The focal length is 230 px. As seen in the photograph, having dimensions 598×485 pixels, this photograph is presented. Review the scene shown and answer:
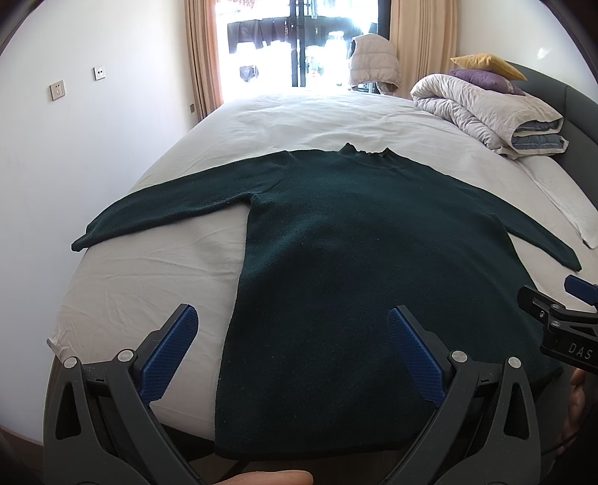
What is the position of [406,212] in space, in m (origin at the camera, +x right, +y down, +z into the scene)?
(0.168, -0.041, 0.319)

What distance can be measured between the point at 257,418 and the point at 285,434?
27 millimetres

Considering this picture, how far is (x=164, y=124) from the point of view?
1496 millimetres

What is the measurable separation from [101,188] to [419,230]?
148.1 cm

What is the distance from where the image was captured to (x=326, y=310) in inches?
8.48

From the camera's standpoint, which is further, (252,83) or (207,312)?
(252,83)

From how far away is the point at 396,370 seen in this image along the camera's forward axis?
6.54 inches

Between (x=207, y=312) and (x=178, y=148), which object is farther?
(x=178, y=148)

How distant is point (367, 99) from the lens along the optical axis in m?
1.093

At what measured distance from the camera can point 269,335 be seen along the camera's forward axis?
0.647 feet

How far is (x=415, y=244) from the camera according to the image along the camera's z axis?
271 mm

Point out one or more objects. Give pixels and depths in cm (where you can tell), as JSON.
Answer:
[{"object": "white wall", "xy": [74, 168]}, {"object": "dark green sweater", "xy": [355, 261], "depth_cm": 25.5}, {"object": "rolled grey duvet", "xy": [486, 112]}, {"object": "white bed", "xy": [299, 119], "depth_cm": 70.2}]

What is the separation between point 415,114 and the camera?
934 mm

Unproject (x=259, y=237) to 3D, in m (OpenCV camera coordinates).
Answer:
(-0.045, -0.002, 0.287)

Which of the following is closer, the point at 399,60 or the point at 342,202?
the point at 342,202

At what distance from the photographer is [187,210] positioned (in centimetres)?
33.6

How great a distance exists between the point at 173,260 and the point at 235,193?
15.4 cm

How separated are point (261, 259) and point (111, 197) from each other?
1.372 meters
